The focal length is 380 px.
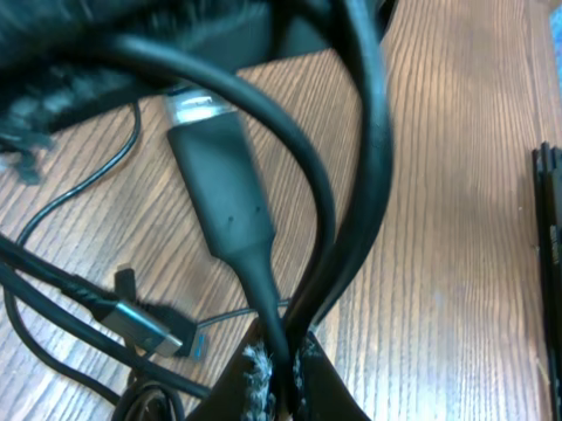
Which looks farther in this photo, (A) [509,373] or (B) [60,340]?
(A) [509,373]

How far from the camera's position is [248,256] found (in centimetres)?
9.0

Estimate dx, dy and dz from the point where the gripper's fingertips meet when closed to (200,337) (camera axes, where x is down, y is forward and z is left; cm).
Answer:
(5.4, 16.9, 5.6)

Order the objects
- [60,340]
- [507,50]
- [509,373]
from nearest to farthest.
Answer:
[60,340]
[509,373]
[507,50]

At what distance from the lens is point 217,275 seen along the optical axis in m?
0.288

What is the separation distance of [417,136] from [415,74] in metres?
0.105

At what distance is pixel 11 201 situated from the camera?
0.900ft

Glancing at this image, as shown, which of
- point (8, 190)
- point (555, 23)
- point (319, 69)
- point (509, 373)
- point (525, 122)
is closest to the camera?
point (8, 190)

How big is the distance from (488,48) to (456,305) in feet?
1.383

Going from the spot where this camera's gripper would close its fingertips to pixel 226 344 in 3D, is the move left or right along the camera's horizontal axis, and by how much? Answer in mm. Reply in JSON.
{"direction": "left", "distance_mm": 39}

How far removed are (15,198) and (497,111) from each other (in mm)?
528

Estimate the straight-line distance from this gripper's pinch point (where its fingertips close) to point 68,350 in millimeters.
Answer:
206

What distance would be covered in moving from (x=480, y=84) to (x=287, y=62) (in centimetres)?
27.2

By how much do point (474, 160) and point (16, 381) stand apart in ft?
1.498

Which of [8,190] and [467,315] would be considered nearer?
[8,190]

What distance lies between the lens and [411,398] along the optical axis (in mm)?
283

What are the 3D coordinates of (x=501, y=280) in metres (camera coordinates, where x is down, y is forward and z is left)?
(0.067, 0.357, -0.211)

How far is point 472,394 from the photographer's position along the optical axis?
0.971 ft

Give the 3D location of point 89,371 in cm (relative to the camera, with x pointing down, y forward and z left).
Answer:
(10.1, 23.8, 12.0)

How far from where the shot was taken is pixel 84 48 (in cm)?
4.5

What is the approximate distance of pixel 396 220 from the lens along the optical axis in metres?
0.358

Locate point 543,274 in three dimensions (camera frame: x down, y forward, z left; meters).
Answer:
(0.064, 0.373, -0.263)

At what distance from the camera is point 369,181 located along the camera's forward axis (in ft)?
0.220

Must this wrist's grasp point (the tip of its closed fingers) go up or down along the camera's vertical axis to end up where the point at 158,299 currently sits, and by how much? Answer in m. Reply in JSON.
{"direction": "down", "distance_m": 0.029}

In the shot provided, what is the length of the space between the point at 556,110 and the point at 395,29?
0.255 meters

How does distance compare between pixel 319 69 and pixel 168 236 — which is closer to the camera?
pixel 168 236

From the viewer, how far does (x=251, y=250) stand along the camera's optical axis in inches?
3.54
